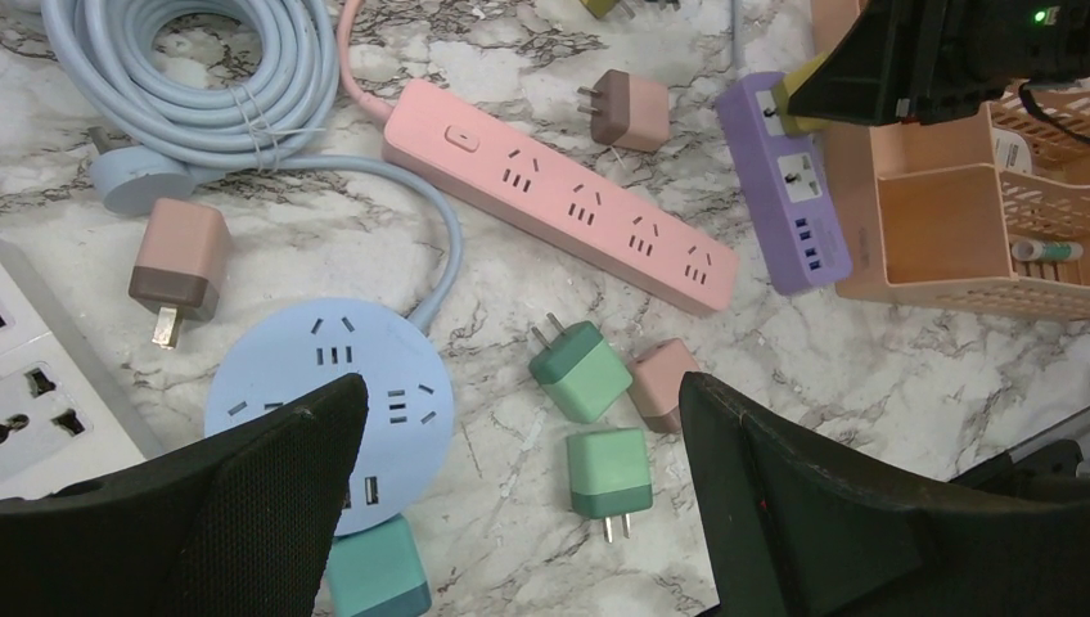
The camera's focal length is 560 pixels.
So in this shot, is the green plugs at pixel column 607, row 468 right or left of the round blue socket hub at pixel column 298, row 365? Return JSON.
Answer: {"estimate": "right"}
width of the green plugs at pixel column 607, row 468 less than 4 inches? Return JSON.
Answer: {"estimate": true}
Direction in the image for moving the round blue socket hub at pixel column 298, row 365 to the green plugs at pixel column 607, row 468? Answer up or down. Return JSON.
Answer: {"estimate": "down"}
